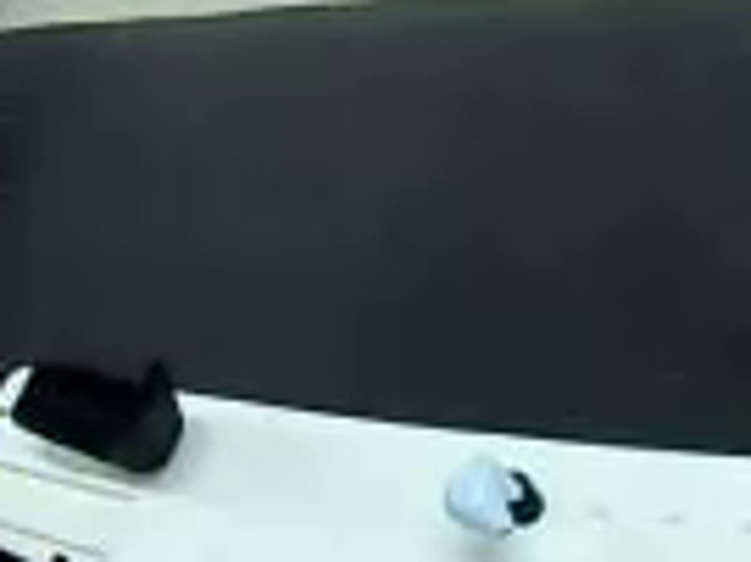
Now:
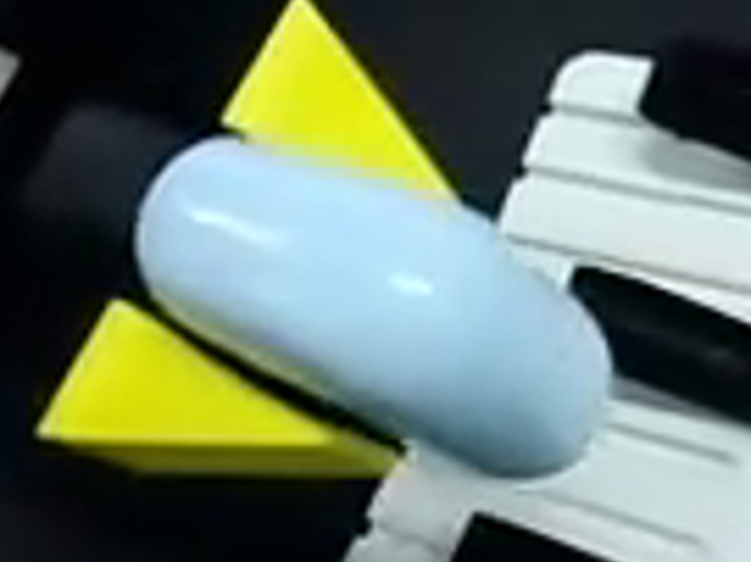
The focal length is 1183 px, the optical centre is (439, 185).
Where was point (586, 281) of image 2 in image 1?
out of view
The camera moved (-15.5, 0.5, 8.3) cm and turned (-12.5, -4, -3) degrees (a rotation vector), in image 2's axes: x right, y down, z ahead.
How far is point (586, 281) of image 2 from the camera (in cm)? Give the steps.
Match in image 1: out of view, so can't triangulate
Estimated depth ~ 25.4 cm
